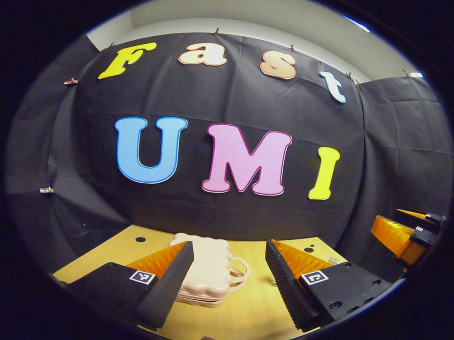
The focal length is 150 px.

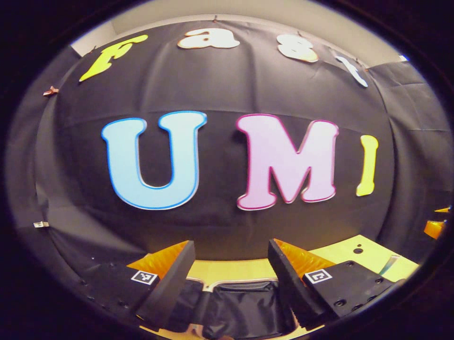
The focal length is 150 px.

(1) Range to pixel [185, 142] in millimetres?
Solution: 392 millimetres from the camera.
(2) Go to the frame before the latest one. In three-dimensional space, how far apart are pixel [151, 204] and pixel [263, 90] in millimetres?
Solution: Roughly 803 millimetres.
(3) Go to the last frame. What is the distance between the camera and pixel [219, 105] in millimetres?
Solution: Estimated at 393 millimetres.
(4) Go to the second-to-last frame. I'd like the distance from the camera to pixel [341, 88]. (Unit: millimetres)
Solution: 659 millimetres from the camera.
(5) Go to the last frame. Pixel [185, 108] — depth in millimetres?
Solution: That's 388 millimetres.
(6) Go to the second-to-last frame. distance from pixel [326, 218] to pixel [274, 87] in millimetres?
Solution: It comes to 854 millimetres.
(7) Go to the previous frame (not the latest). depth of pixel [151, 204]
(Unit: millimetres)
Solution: Depth: 628 millimetres.
